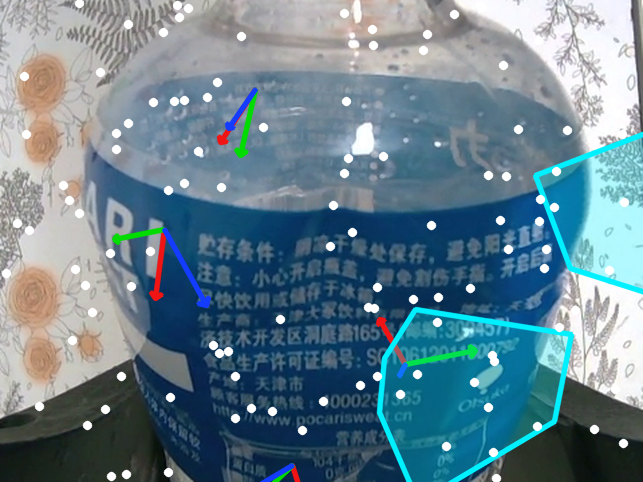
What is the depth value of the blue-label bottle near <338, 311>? Relative to the camera, the blue-label bottle near <338, 311> sits at a depth of 50 millimeters.
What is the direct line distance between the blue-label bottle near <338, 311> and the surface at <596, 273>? A straight line from the blue-label bottle near <338, 311> to the surface at <596, 273> would be 267 millimeters long.
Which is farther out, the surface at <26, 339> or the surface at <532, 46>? Measured from the camera, the farther of the surface at <26, 339> and the surface at <532, 46> is the surface at <26, 339>.
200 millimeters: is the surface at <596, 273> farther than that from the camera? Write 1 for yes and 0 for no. 1
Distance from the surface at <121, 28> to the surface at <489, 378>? The real-world distance between the surface at <489, 378> and the surface at <121, 28> is approximately 369 millimeters.
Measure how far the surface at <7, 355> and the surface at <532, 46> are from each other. The distance of the surface at <7, 355> from the surface at <532, 46> is about 386 millimeters.
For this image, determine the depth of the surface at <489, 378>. The camera sees the surface at <489, 378> at a depth of 58 millimeters.
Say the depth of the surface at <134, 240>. The distance from the camera to the surface at <134, 240> is 54 millimeters.
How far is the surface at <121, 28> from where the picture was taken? The surface at <121, 28> sits 355 millimeters from the camera.
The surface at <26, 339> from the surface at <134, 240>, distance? The surface at <134, 240> lies at a distance from the surface at <26, 339> of about 357 millimeters.
